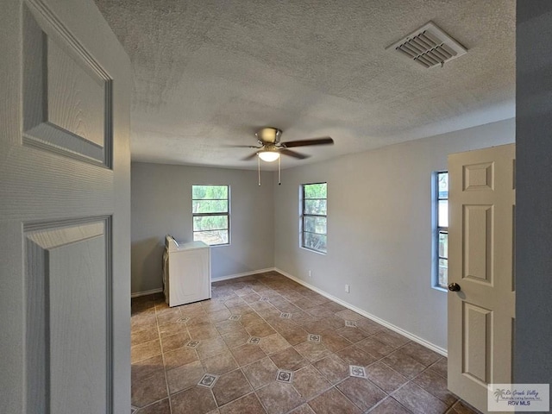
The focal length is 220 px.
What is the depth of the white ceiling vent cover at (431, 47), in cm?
102.9
